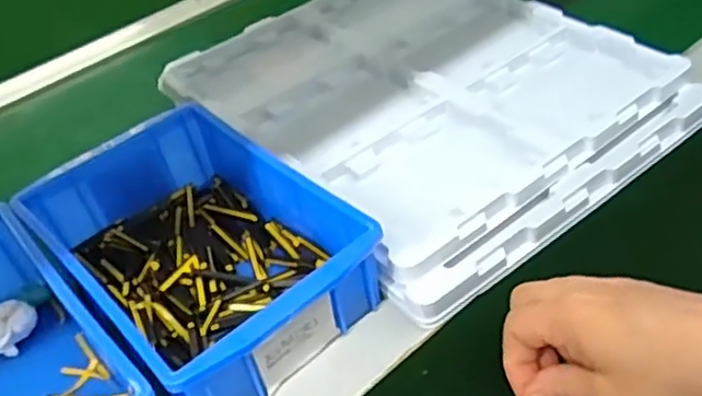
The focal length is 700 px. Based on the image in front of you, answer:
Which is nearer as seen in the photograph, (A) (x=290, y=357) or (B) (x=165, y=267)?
(A) (x=290, y=357)

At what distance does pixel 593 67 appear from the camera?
1.765 feet

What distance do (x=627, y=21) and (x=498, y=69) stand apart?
831 millimetres

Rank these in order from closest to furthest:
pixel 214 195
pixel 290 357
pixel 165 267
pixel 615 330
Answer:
1. pixel 615 330
2. pixel 290 357
3. pixel 165 267
4. pixel 214 195

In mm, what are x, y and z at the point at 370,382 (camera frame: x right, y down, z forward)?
(11, 101, 377)

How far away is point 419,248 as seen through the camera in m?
0.402

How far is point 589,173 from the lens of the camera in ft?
1.480

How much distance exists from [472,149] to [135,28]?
0.422 m

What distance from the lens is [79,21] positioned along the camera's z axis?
74.6 cm

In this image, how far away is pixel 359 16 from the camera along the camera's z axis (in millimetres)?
645

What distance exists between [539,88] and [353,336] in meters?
0.246

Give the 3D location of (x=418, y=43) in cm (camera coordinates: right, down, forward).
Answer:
(5.8, -13.1, 59.5)

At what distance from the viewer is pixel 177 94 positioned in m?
0.580

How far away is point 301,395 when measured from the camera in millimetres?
375

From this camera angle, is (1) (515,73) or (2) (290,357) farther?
(1) (515,73)

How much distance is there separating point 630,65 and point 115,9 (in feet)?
1.721

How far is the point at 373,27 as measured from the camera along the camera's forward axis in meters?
0.627

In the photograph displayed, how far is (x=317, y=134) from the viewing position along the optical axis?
1.681ft

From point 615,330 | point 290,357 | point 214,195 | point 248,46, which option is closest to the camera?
point 615,330

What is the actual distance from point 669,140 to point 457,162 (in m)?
0.158

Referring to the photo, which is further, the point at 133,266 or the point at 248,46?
the point at 248,46

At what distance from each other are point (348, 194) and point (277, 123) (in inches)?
4.09

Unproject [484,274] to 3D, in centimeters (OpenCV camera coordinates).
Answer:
(7.9, 4.5, 40.2)
